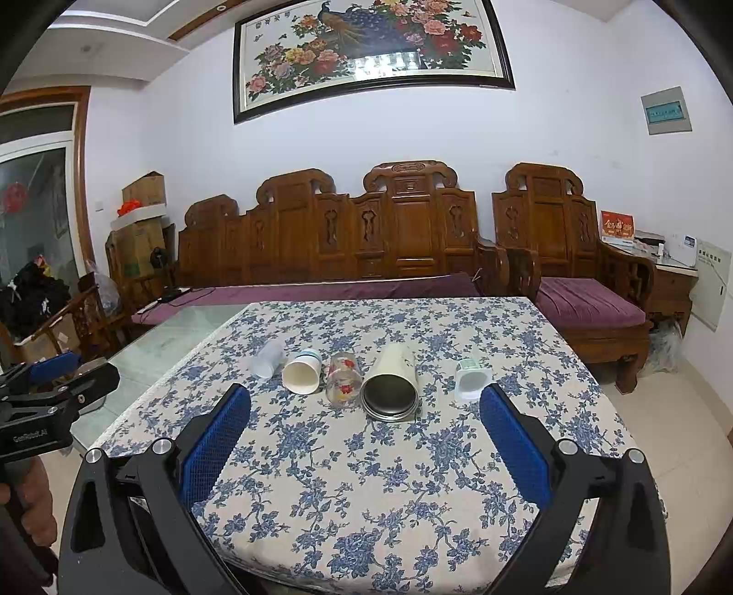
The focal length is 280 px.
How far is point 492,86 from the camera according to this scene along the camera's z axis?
3.746 ft

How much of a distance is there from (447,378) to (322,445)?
265 millimetres

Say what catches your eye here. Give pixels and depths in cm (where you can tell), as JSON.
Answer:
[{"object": "clear plastic cup", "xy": [267, 359]}, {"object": "white paper cup", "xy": [302, 373], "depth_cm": 50.7}, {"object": "cream steel tumbler", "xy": [391, 382]}]

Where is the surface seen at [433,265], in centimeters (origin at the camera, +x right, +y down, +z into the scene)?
(37.5, -23.7, 149.7)

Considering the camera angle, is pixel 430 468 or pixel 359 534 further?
pixel 430 468

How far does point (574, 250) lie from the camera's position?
128.7 centimetres

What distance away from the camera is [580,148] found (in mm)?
1140

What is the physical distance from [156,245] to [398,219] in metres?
1.840

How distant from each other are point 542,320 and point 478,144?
117.1 centimetres

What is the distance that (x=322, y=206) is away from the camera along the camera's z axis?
62.47 inches

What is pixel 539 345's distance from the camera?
56.6 cm

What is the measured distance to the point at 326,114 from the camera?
1.418 meters

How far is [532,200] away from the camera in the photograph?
130.9 cm

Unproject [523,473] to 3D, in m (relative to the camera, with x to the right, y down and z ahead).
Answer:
(0.051, 0.053, 0.069)

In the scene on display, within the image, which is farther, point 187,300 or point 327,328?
point 187,300

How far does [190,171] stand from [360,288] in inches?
66.72

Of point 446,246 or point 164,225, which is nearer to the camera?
point 446,246

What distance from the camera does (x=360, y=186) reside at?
1.549 m
